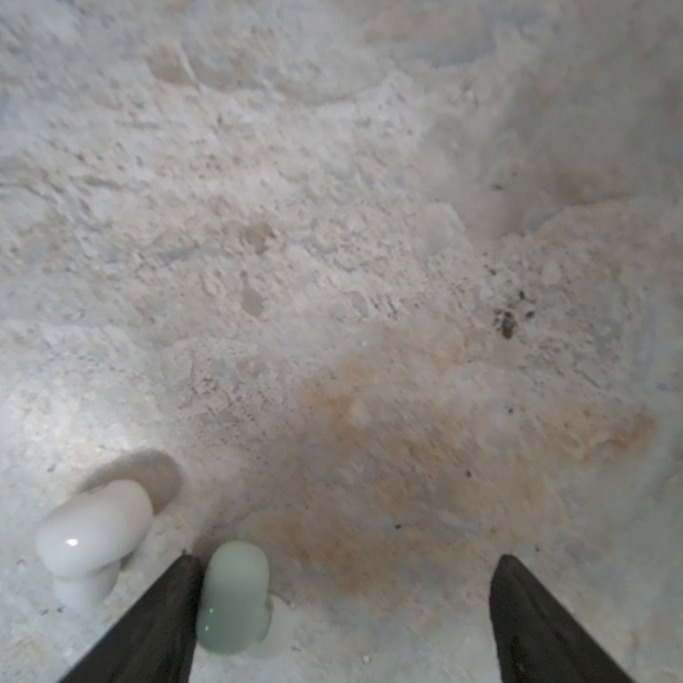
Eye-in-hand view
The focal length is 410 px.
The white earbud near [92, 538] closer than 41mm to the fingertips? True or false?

False

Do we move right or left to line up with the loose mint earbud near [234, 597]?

The loose mint earbud near [234, 597]? left.

